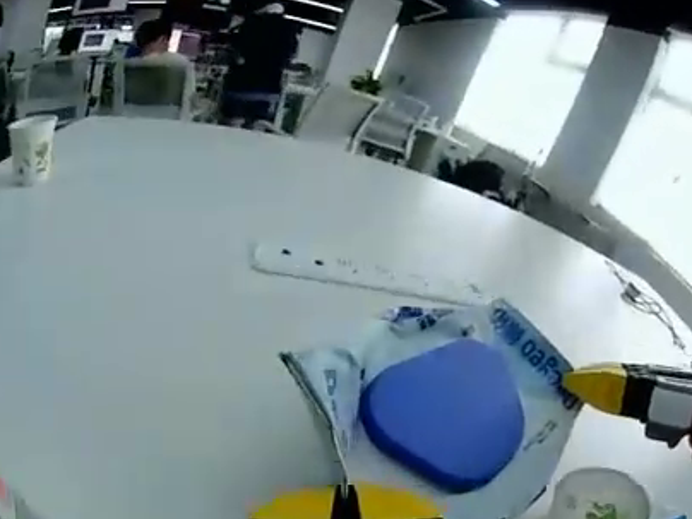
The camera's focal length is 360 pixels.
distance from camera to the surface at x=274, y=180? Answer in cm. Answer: About 52.8 centimetres.
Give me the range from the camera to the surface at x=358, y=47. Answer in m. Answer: About 4.769 metres.
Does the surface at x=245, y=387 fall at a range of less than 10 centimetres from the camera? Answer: No.
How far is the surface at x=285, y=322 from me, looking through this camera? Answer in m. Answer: About 0.261 metres.
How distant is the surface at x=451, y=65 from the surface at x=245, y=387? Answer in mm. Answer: About 5183 millimetres.
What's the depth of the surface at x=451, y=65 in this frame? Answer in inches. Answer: About 169.9 inches.
